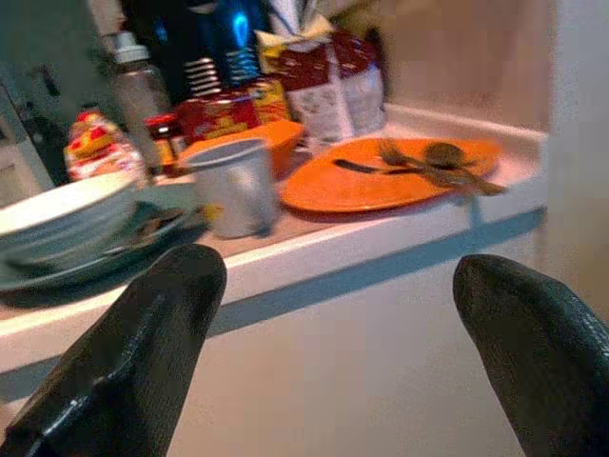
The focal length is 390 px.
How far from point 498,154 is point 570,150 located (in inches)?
2.33

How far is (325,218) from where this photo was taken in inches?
14.37

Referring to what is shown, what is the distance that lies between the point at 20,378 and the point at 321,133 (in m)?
0.497

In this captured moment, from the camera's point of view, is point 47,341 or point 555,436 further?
point 47,341

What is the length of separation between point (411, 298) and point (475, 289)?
0.307 meters

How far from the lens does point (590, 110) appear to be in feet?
1.103

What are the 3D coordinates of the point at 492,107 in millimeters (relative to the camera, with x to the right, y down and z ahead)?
(187, -125, 395)

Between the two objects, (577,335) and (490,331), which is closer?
(577,335)

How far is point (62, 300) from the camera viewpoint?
0.330 metres

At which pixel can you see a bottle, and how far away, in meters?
(132, 89), 0.672 meters

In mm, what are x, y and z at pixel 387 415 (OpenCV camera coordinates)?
(94, 220, 461)

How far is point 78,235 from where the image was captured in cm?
35.7

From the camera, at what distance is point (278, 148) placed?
0.479 metres

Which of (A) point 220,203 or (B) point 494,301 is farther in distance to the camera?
(A) point 220,203

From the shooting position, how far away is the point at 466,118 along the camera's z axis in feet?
1.449

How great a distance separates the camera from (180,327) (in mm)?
74

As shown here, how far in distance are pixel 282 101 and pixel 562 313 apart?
0.612 m

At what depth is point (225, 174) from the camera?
1.112 feet
